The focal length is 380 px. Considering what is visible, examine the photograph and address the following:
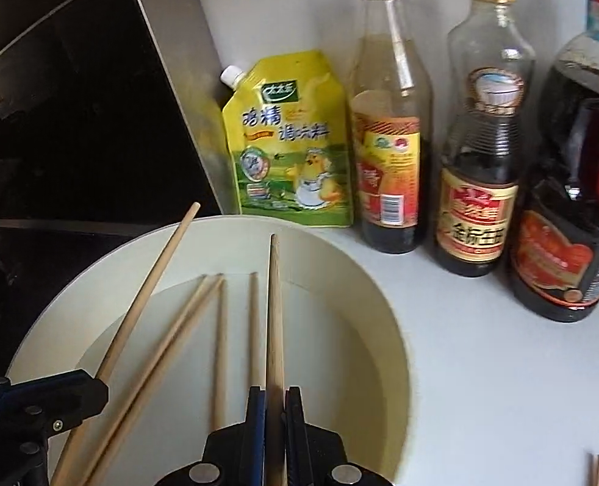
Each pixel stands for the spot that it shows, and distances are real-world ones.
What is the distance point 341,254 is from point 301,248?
0.040 m

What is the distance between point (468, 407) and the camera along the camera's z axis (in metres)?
0.224

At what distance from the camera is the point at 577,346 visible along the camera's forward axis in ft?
0.780

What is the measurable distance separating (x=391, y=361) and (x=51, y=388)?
0.181 meters

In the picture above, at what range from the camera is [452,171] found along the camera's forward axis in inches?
10.25

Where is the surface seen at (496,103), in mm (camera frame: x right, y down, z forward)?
(125, -94, 205)

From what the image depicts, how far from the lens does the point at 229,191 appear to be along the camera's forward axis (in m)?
0.394

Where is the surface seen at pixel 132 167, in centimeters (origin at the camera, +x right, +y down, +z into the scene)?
(-17.5, -8.7, 37.0)

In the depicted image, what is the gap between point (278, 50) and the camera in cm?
31.9

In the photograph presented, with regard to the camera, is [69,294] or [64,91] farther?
[64,91]

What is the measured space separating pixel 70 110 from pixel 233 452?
0.399m

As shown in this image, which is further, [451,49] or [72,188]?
[72,188]

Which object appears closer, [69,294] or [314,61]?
[69,294]

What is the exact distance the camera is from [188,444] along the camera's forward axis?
0.692 feet

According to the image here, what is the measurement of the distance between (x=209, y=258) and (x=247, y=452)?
242 millimetres

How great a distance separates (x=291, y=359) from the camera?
25.0 centimetres

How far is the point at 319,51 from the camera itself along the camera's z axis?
0.306 m

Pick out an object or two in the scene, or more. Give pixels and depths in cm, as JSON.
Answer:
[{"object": "bowl", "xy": [380, 314], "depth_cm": 21.7}]
